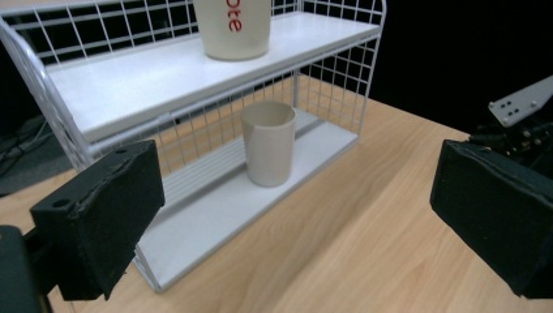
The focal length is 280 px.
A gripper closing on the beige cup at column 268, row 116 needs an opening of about 6.2 cm.
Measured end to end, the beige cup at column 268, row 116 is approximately 11.6 cm.
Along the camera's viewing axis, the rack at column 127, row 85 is 23.7 cm out.
